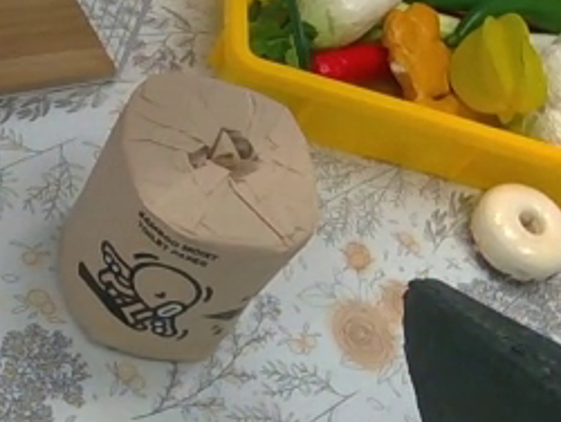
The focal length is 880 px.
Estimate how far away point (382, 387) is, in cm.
50.2
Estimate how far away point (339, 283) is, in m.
0.54
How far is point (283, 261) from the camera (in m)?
0.40
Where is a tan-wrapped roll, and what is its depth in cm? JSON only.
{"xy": [198, 203], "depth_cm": 38.9}
